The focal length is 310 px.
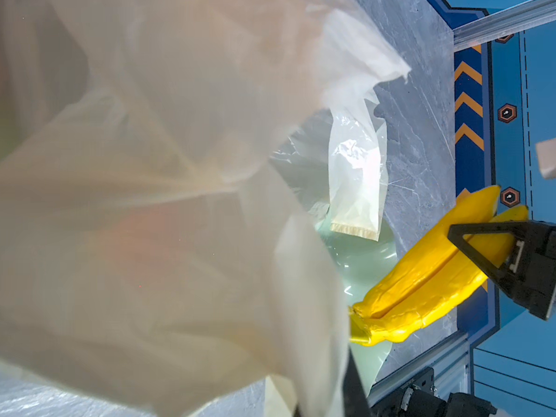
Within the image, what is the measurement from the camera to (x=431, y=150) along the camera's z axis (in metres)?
0.632

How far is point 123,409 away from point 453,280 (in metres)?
0.310

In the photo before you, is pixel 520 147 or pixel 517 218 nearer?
pixel 517 218

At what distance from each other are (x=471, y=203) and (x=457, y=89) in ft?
2.087

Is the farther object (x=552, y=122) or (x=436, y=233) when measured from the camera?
(x=552, y=122)

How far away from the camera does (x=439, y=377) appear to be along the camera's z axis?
2.107 feet

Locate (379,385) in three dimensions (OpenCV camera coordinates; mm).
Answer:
(168, 267, 514)

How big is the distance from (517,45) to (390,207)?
1.821ft

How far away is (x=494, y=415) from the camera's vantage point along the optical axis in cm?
43.5

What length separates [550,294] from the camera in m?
0.215

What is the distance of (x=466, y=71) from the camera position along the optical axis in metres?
0.754

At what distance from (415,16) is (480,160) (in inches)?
14.84

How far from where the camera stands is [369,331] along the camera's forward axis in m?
0.305

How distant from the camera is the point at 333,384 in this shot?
75mm

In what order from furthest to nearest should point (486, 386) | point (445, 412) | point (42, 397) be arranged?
point (486, 386) → point (445, 412) → point (42, 397)

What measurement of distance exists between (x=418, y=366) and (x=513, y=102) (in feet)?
2.002

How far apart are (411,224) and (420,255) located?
0.899 ft

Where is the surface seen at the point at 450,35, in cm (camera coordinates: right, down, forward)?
(43.7, -41.0, 70.0)

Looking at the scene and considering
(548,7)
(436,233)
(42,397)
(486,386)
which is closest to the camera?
(42,397)

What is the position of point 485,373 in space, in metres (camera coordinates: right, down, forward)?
(0.501, 0.371, 0.715)

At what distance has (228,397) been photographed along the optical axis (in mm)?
345

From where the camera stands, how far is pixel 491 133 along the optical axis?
2.310 ft

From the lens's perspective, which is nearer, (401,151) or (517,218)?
(517,218)
